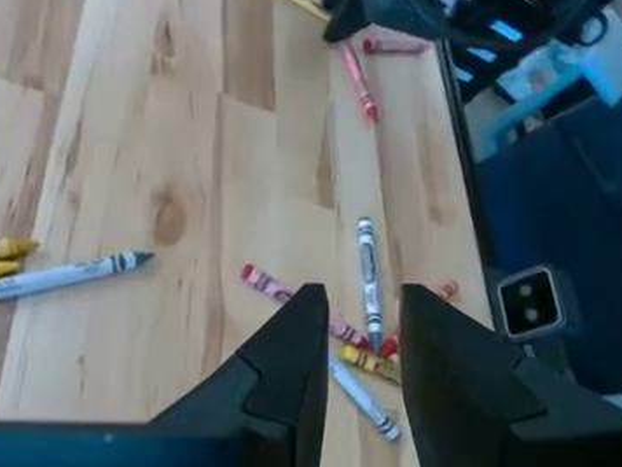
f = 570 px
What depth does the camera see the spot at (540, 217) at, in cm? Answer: 111.8 centimetres
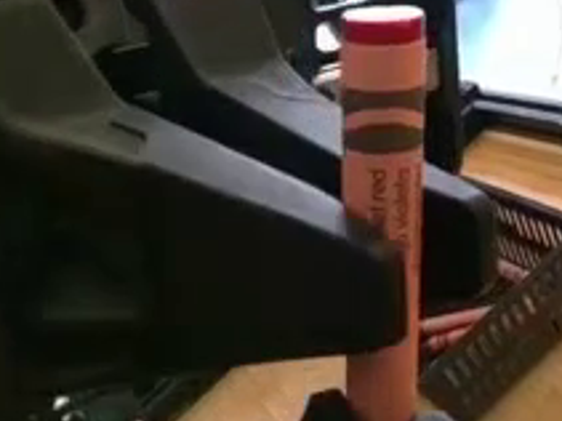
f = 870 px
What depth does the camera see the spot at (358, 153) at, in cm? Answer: 9.1 centimetres
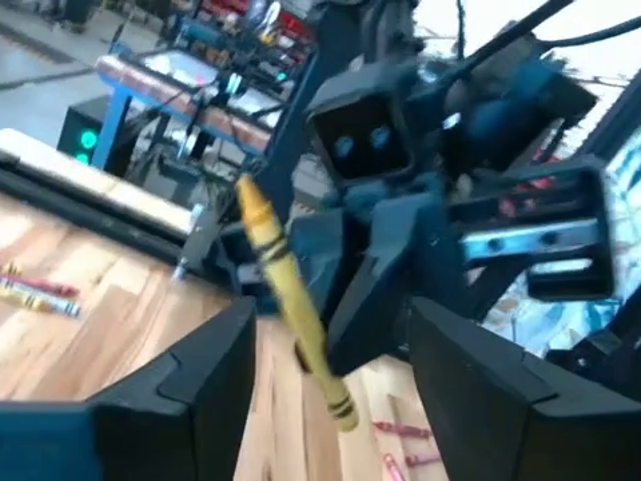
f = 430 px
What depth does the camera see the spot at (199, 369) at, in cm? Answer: 6.7 centimetres
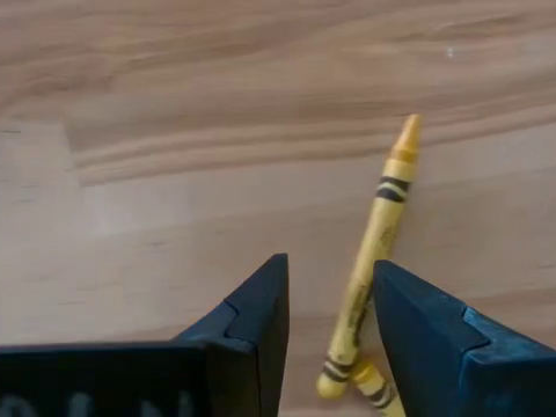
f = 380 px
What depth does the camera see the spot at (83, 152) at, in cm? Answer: 12.4 centimetres
